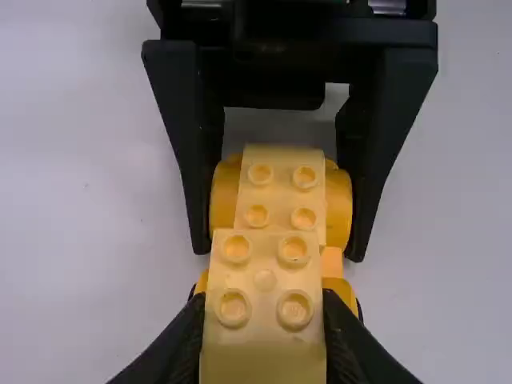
Prompt: What is the Euclidean distance from the gripper fingertips to the yellow block at column 264, row 315? A rough figure will do.
Response: Around 12 millimetres, I'd say.

